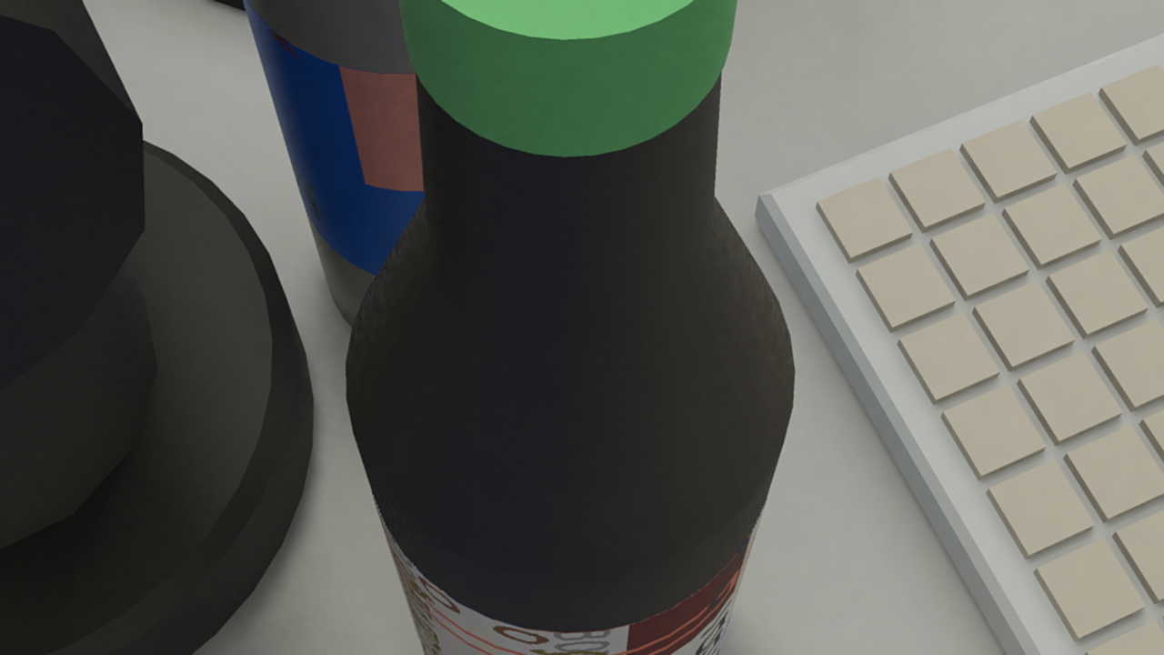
In the real scene, the spot at pixel (403, 58) and the spot at pixel (173, 419) are separated by 103mm, point to point.
The spot at pixel (551, 324) lies at a distance from the spot at pixel (810, 322) of about 211mm.
distance from the spot at pixel (211, 224) to the spot at pixel (257, 280) is roughly 17mm
Comparing how far the spot at pixel (810, 322) and the spot at pixel (403, 58) are from the camera, the farther is the spot at pixel (810, 322).
